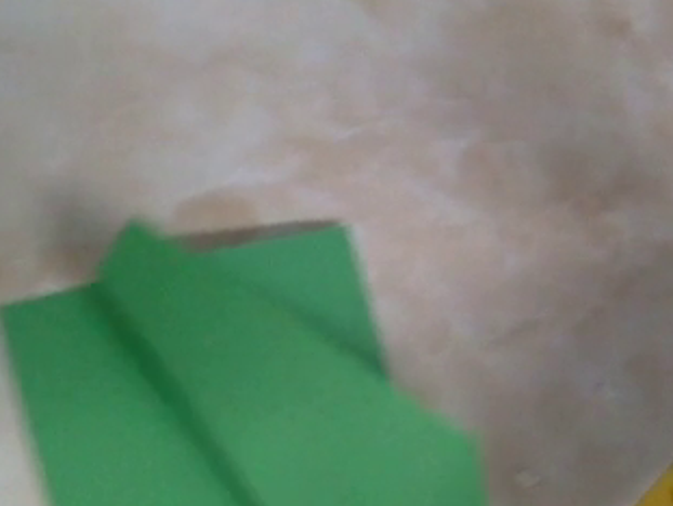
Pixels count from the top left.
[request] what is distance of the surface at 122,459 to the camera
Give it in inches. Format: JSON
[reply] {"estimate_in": 7.8}
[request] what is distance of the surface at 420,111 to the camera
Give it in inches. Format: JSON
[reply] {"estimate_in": 10.8}
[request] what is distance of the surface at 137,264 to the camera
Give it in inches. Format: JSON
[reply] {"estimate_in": 7.6}
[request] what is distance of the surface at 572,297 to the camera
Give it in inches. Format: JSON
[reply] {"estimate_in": 11.7}
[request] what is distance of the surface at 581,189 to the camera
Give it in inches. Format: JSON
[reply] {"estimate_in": 12.3}
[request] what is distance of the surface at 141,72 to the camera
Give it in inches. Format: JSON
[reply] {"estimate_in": 8.7}
